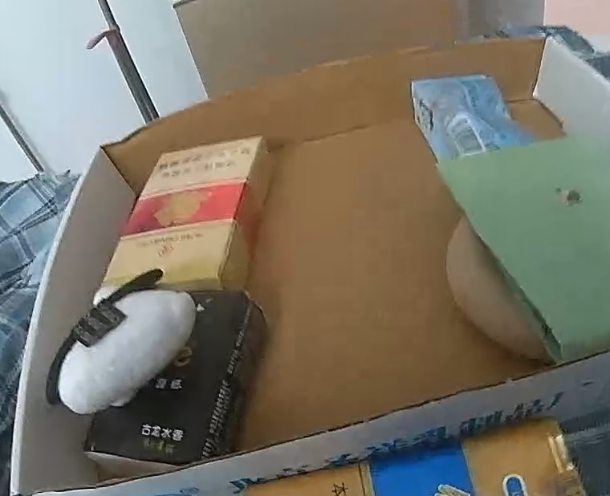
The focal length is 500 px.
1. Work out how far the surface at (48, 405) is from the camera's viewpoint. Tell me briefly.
About 14.3 centimetres from the camera.
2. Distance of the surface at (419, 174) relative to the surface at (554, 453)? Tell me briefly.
Just about 14.2 centimetres.
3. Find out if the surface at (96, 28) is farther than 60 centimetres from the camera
yes
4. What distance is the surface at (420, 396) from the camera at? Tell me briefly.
Approximately 14.5 centimetres.
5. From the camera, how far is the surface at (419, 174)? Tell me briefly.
About 21.8 centimetres.
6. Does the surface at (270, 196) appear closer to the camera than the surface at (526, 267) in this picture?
no
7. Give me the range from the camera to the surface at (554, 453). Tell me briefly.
10.4 centimetres.
